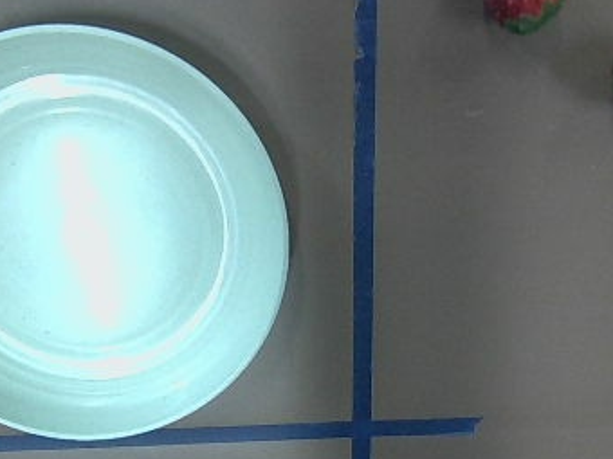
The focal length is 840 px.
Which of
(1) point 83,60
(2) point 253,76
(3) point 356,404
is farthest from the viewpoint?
(3) point 356,404

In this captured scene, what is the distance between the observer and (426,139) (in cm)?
40.4

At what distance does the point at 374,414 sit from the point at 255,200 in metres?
0.138

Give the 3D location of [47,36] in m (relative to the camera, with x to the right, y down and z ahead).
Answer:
(-0.109, -0.082, 0.356)

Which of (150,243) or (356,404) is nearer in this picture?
(150,243)

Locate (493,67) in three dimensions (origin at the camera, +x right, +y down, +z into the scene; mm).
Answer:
(84, -73, 396)

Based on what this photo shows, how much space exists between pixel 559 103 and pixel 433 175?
0.065m

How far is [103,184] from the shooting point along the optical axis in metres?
0.391

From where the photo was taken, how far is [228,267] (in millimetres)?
403

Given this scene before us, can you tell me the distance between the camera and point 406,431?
44.9cm

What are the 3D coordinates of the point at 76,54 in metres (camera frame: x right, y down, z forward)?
(-0.099, -0.075, 0.363)

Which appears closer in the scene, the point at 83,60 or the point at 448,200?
the point at 83,60

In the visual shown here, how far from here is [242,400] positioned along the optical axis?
43.8cm

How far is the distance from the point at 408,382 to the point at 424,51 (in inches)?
6.58

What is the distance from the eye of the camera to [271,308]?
1.308 ft

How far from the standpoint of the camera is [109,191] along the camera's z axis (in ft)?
1.287

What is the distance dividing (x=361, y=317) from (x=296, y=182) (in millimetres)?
78

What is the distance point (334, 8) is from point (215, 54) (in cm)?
5.6

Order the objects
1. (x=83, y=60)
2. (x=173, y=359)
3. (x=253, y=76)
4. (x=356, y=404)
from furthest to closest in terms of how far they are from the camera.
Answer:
(x=356, y=404), (x=173, y=359), (x=253, y=76), (x=83, y=60)

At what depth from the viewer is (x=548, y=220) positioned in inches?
16.52

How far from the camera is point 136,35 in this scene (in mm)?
380

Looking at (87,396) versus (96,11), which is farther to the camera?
(87,396)

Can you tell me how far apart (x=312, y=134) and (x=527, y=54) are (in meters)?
0.102
